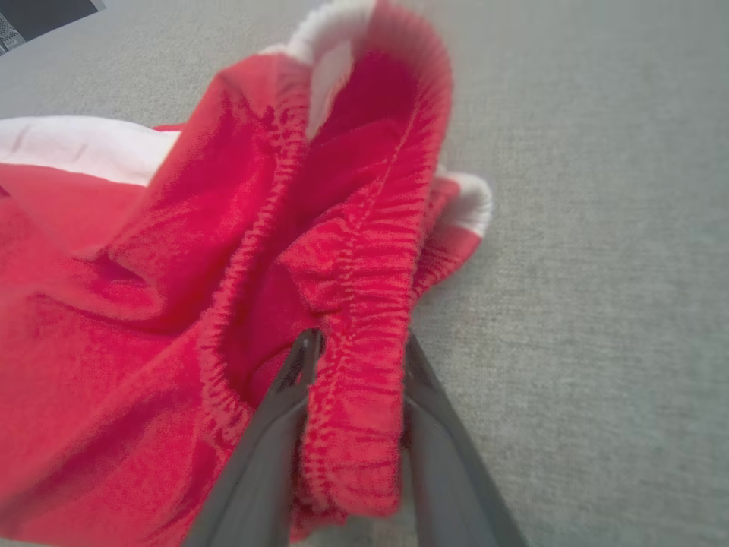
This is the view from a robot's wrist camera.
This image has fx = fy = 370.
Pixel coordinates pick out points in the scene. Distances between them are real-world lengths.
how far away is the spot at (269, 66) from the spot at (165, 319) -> About 0.075 m
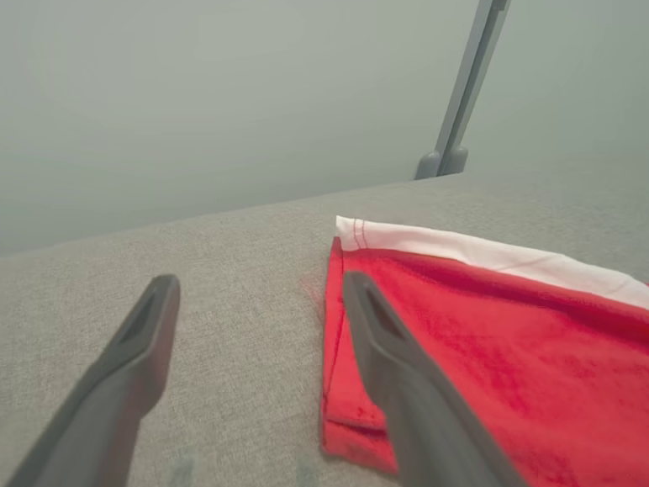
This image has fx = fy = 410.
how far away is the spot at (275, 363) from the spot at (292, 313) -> About 0.037 m
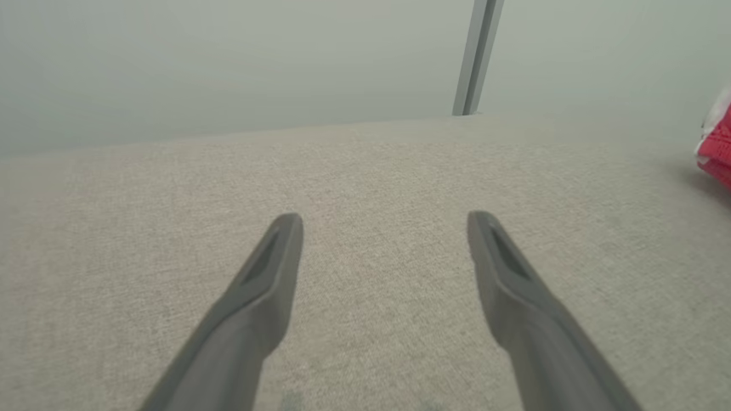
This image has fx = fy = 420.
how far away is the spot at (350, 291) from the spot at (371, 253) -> About 0.029 m
